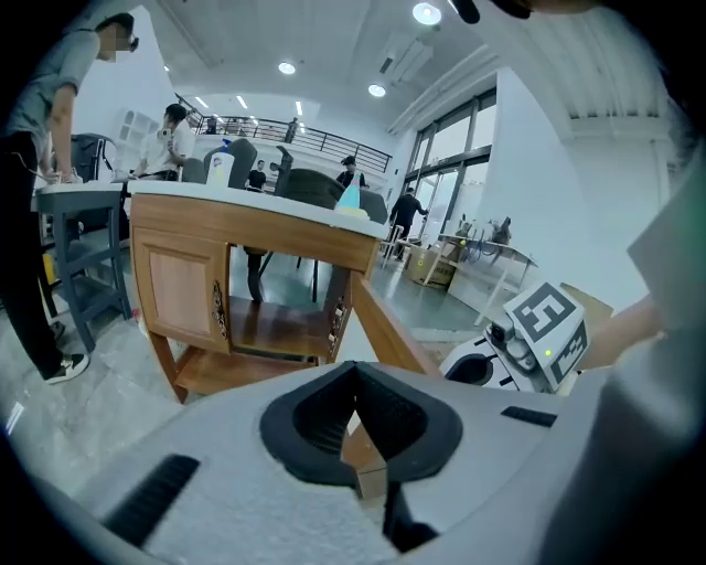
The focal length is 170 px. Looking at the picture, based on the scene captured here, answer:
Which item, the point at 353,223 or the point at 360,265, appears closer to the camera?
the point at 353,223

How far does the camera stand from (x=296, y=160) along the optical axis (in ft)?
15.257

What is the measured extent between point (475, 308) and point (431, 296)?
2.101ft

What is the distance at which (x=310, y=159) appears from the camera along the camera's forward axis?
15.524 feet

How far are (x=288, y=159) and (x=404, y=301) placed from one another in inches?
56.74

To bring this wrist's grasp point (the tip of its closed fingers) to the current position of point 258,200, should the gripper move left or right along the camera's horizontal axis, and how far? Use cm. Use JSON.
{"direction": "left", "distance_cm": 17.6}

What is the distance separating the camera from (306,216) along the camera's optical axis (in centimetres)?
28.6

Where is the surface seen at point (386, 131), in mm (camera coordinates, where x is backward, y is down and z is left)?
(-4760, -5293, -1235)

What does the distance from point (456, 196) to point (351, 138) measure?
4264 millimetres

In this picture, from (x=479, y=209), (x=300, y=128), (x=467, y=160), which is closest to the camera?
(x=479, y=209)

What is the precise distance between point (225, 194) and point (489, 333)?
462 mm

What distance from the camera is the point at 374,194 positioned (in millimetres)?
1399

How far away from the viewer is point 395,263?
117.51 inches

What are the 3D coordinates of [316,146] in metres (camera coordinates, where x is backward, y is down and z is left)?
(-4.725, -4.535, 1.235)

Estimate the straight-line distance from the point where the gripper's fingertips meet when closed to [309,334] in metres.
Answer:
0.427

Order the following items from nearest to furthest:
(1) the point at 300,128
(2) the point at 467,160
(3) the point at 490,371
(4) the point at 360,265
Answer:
1. (3) the point at 490,371
2. (4) the point at 360,265
3. (2) the point at 467,160
4. (1) the point at 300,128

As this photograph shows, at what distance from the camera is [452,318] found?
57.57 inches

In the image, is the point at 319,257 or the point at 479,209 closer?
the point at 319,257

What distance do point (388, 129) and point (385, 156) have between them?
1.057m

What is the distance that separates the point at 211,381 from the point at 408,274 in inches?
97.43

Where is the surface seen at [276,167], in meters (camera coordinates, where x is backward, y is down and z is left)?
(-0.482, -0.387, 0.262)

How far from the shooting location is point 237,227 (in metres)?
0.268

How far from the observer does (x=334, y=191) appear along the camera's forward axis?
2.630ft

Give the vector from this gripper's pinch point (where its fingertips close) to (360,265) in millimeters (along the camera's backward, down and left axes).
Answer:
(-235, -82, -8)

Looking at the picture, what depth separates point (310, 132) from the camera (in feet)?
14.865

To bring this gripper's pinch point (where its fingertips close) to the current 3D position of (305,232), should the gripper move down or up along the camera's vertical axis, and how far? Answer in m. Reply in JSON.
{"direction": "up", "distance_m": 0.141}

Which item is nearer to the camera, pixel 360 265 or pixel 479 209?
pixel 360 265
